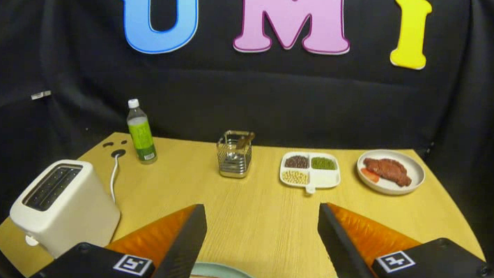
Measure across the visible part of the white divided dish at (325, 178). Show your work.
Actual size ~ 15.7 cm
Edges: (279, 170), (340, 175)
Apparent size = sqrt((340 - 279)**2 + (175 - 170)**2) = 61 px
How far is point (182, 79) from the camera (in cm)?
70.4
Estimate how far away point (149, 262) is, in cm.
6.8
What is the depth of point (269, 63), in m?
0.663
